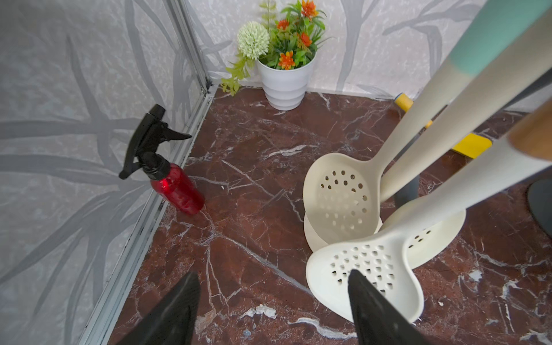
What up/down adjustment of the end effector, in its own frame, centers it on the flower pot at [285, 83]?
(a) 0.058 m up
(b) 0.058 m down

a

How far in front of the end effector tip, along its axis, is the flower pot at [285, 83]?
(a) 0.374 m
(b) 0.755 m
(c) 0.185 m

a

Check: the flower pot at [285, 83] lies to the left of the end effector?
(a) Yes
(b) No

b

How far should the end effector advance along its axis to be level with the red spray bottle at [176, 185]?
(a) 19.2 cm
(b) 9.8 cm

a

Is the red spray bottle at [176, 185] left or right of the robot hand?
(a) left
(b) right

a

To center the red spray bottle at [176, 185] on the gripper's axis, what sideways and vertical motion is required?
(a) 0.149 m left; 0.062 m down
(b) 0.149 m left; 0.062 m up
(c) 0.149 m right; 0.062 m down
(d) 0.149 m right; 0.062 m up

a

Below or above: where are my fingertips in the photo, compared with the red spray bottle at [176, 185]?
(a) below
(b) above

a

